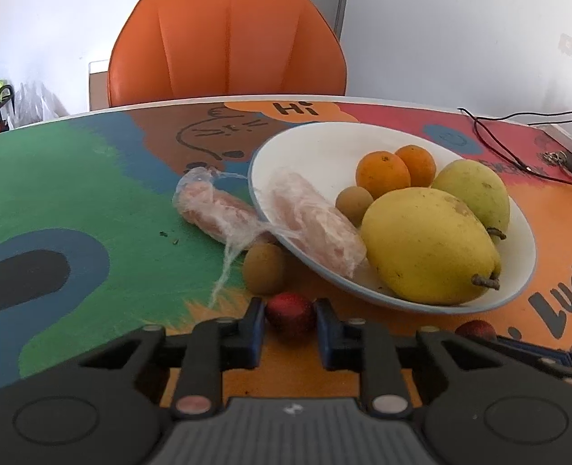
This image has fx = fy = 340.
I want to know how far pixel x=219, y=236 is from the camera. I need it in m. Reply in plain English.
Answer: The camera is 0.196m from pixel x=219, y=236.
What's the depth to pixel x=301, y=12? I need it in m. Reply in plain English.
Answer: 0.593m or so.
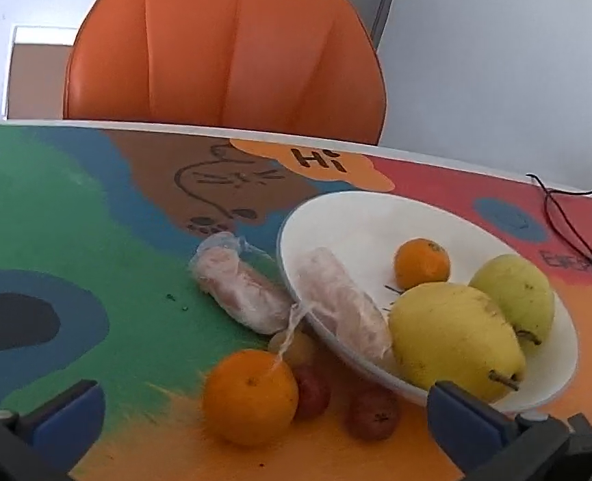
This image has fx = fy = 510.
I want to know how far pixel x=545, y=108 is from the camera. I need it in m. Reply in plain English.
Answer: The camera is 1.156m from pixel x=545, y=108.
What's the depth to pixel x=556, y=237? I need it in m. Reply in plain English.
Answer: 0.529m or so.
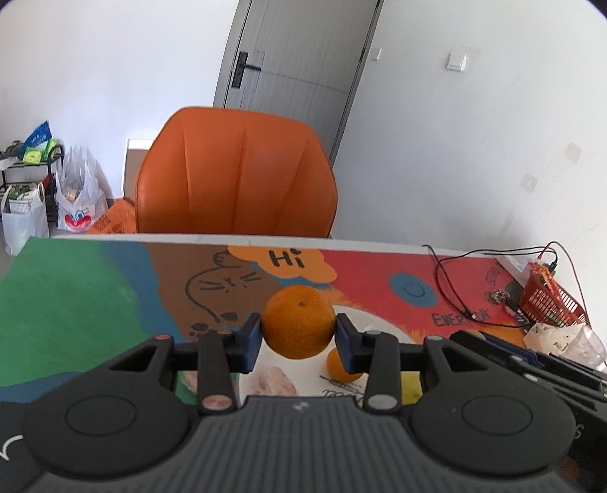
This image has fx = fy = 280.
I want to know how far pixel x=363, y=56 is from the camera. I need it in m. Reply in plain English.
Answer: The camera is 1.509m from pixel x=363, y=56.
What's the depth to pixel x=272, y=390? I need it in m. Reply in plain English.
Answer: 0.211m or so.
